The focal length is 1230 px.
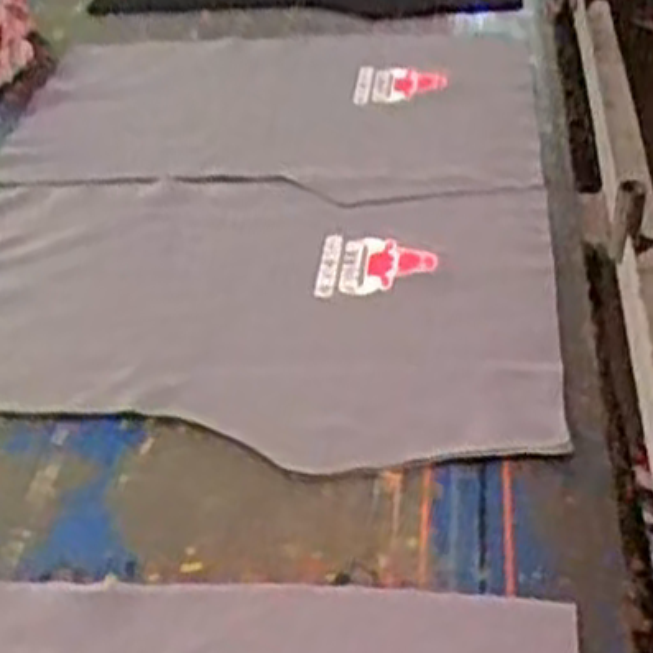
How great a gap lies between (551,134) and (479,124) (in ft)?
0.22

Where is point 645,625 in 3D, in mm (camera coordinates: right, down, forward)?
(174, 163, 659)

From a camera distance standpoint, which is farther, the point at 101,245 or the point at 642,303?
the point at 101,245

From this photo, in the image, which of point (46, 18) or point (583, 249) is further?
point (46, 18)

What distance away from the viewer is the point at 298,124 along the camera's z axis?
1084 millimetres

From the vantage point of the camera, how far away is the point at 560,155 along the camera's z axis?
101.6cm

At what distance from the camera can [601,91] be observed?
1.09m

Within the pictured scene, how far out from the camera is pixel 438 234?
92.0cm

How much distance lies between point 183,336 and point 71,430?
0.10 metres

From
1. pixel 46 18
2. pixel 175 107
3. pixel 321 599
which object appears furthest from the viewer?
pixel 46 18

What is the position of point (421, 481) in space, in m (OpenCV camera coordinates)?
(0.054, 0.088, 0.690)

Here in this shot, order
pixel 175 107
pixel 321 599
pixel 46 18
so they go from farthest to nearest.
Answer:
pixel 46 18
pixel 175 107
pixel 321 599

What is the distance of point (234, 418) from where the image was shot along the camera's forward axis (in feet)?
2.45

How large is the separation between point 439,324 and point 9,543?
1.023 feet

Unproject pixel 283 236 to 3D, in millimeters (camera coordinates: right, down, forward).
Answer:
(-32, -68, 922)

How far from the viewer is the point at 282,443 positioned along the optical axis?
2.385ft

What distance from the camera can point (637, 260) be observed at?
0.85 metres

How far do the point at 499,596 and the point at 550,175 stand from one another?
1.481 feet

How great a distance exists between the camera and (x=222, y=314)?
0.83 meters

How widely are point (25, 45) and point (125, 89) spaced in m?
0.12

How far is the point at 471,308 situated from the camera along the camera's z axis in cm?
83.8

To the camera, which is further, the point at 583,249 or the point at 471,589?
the point at 583,249

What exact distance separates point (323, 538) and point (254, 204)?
14.32 inches
